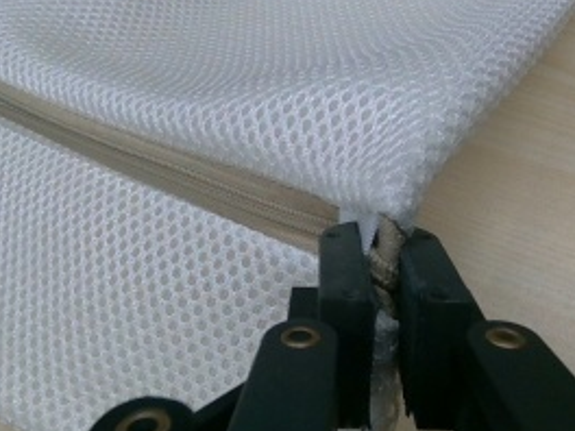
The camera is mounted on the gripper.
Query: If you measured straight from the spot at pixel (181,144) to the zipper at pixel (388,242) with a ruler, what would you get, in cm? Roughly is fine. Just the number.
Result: 8
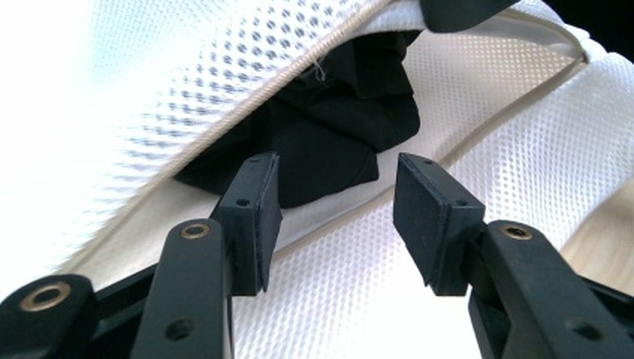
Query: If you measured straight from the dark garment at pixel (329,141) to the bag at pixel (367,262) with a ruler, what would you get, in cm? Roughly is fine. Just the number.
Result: 7
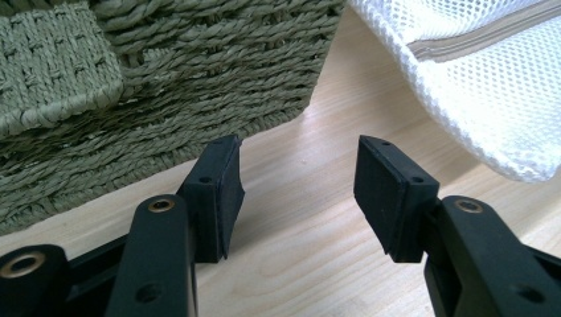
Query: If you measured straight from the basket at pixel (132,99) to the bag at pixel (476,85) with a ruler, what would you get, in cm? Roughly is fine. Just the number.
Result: 22
